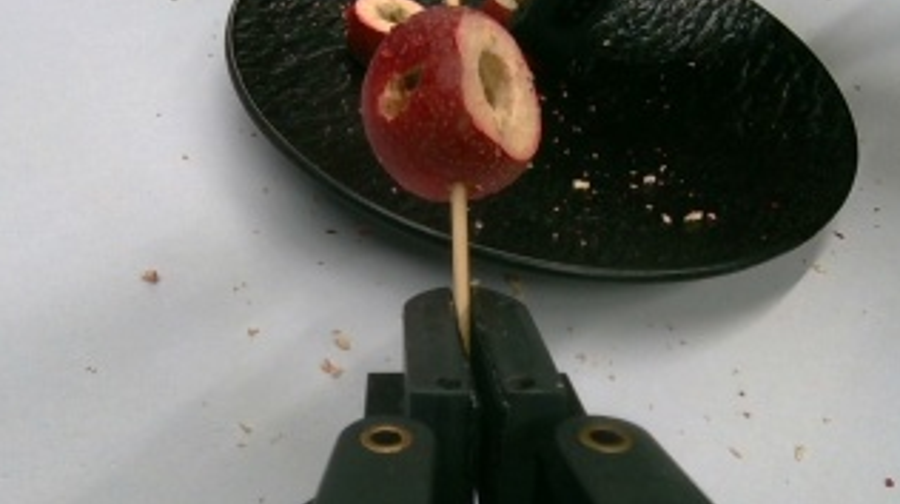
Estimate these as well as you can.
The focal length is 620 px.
object width the red cored fruit at column 451, row 121	2.5 cm
far object the red cored fruit at column 451, row 121 vs the black round plate	The black round plate
